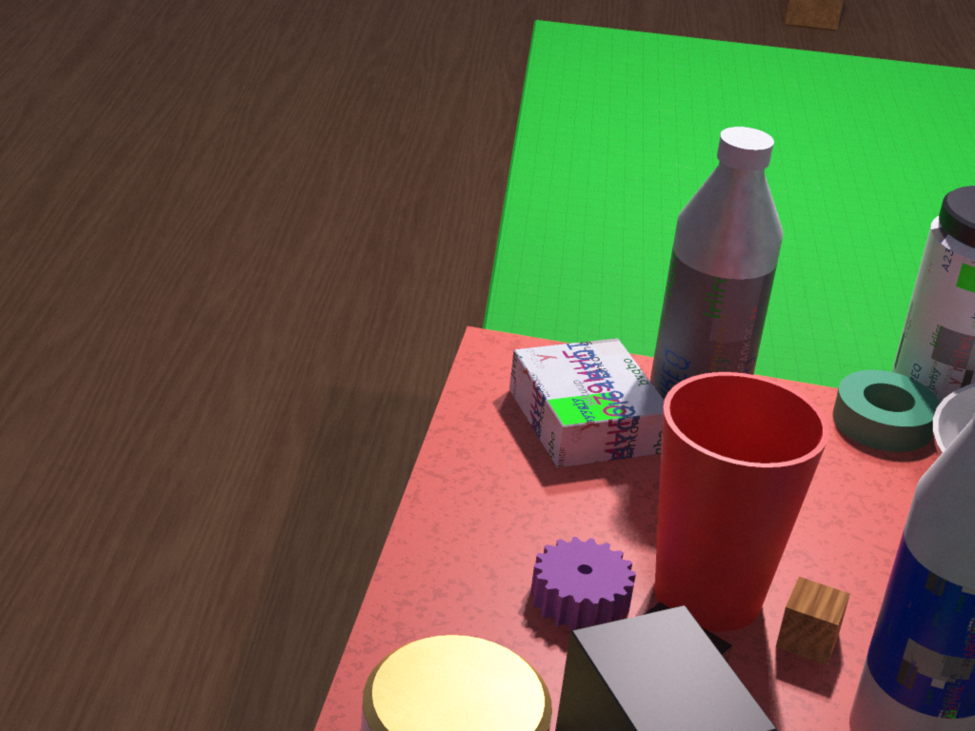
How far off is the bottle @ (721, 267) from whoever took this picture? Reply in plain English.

34.9 inches or so.

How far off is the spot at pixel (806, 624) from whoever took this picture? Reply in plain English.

30.6 inches or so.

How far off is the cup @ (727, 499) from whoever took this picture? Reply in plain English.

29.2 inches or so.

